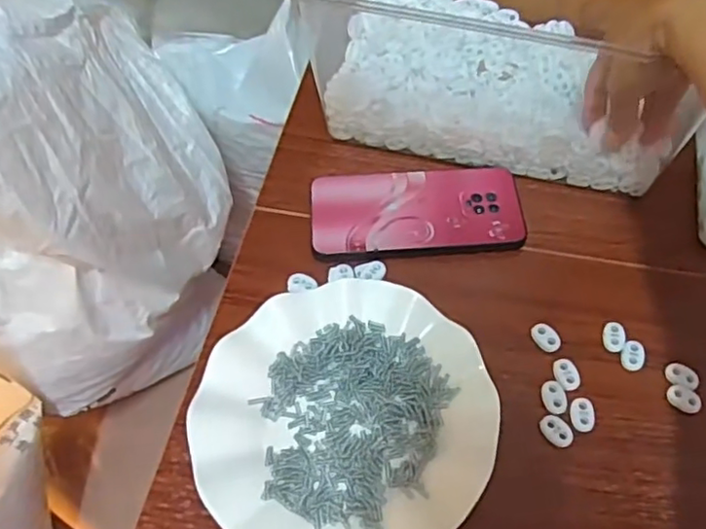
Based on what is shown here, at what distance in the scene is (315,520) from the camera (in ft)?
1.184

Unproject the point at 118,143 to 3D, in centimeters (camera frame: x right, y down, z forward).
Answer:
(-24.5, -12.7, 69.4)

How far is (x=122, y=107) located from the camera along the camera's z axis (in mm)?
697

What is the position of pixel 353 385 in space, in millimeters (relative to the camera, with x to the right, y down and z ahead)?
(2, 81, 412)

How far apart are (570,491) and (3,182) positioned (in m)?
0.547

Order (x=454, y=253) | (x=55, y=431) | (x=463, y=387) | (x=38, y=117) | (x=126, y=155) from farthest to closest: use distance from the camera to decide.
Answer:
(x=55, y=431)
(x=126, y=155)
(x=38, y=117)
(x=454, y=253)
(x=463, y=387)

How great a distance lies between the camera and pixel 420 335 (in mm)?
420

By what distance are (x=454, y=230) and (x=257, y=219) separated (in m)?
0.154

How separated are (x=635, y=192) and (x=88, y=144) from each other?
20.33 inches

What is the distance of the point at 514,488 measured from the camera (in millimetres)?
381

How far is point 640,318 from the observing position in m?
0.430

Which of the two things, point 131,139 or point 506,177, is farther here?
point 131,139

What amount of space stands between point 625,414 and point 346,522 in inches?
7.76

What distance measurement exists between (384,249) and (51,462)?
68.9 cm

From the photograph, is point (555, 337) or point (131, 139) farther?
point (131, 139)

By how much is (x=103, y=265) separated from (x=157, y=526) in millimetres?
381

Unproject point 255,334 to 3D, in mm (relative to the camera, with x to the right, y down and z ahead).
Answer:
(-64, 47, 425)

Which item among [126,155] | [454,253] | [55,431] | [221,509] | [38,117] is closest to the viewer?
[221,509]

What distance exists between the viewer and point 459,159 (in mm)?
514

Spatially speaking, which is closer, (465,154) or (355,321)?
(355,321)

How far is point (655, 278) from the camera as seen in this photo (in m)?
0.452

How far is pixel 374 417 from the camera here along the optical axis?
1.311 ft

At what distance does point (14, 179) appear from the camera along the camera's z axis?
23.74 inches
